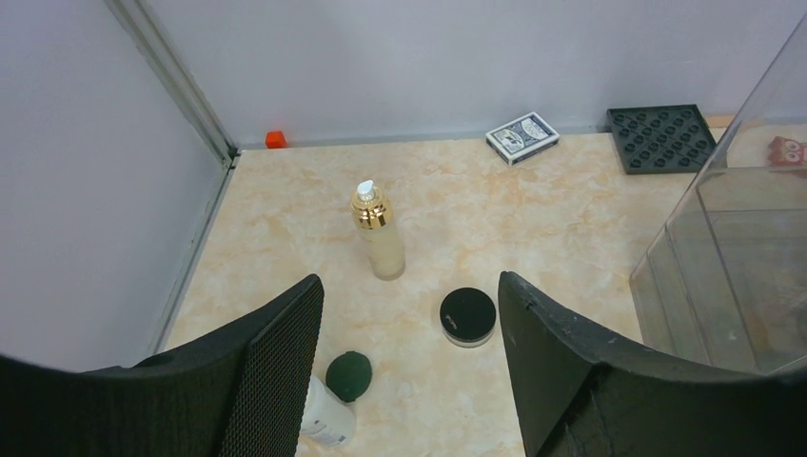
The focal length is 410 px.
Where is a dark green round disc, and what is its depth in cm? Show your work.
Pixel: (348, 375)
Opposite edges: (334, 359), (365, 390)
Size in the image = √((365 - 334)² + (390 - 359)²) = 44 px
Actual size ≈ 4.9 cm
Depth = focal length × actual size / size in the image = 410 × 4.9 / 44 = 45.7 cm
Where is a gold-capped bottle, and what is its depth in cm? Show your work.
Pixel: (374, 216)
Opposite edges: (362, 236), (396, 224)
Size in the image = √((396 - 362)² + (236 - 224)²) = 36 px
Actual size ≈ 3.9 cm
Depth = focal length × actual size / size in the image = 410 × 3.9 / 36 = 44.4 cm
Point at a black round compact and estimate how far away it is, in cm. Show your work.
Pixel: (466, 308)
Opposite edges: (467, 288), (467, 347)
Size in the image = 347 - 288 = 59 px
Actual size ≈ 6.5 cm
Depth = focal length × actual size / size in the image = 410 × 6.5 / 59 = 45.2 cm
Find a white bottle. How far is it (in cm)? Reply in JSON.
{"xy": [328, 419], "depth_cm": 34.7}
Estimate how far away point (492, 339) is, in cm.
46.2
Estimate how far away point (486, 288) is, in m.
0.498
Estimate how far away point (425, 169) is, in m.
0.621
